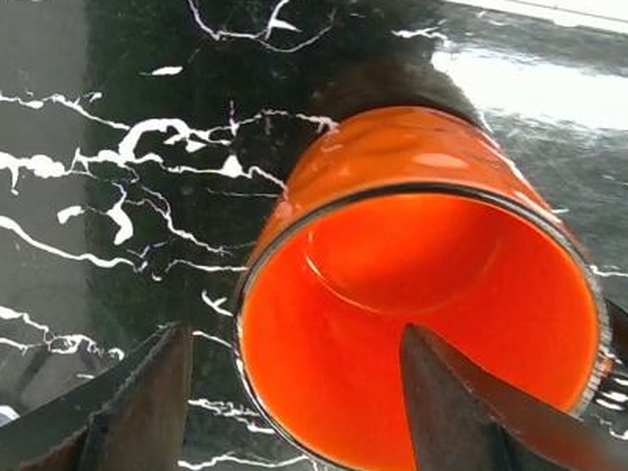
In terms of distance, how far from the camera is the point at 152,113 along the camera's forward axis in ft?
0.708

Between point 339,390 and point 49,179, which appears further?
point 49,179

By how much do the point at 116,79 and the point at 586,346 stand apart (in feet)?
0.554

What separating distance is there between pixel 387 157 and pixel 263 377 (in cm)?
6.4

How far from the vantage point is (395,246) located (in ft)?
0.730

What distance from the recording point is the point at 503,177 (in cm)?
14.7

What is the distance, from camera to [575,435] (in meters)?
0.081

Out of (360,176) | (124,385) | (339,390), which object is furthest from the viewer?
(339,390)

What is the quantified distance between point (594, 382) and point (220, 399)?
0.166 meters

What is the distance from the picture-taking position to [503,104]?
20.6 cm

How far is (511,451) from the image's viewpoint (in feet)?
0.251

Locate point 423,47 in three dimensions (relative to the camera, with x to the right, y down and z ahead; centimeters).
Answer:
(3.5, -6.1, 20.1)

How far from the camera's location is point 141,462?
102 mm

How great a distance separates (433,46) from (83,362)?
0.628 feet

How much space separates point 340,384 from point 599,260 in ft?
0.366

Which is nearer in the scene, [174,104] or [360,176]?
[360,176]

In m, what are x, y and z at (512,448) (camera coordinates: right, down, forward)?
(0.025, 0.027, 0.076)

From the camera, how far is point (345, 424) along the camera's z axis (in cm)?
17.3

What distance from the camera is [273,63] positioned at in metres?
0.206

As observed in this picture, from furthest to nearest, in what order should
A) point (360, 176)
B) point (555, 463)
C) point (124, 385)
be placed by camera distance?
point (360, 176) > point (124, 385) > point (555, 463)

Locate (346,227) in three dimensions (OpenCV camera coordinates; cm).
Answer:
(1.2, -0.3, 22.1)

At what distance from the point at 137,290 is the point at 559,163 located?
0.166 m

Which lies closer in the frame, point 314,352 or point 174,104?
point 314,352
